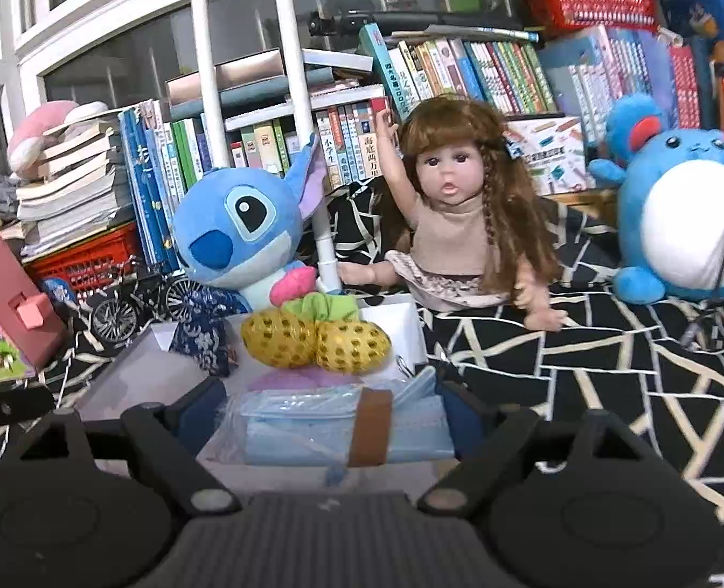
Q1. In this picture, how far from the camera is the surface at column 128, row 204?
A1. 46.0 centimetres

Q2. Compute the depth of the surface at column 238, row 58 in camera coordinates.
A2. 43.1 centimetres

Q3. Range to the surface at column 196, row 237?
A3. 35.0 centimetres

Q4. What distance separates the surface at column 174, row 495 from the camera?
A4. 5.4 centimetres

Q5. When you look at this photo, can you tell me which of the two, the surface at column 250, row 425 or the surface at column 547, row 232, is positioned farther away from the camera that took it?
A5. The surface at column 547, row 232

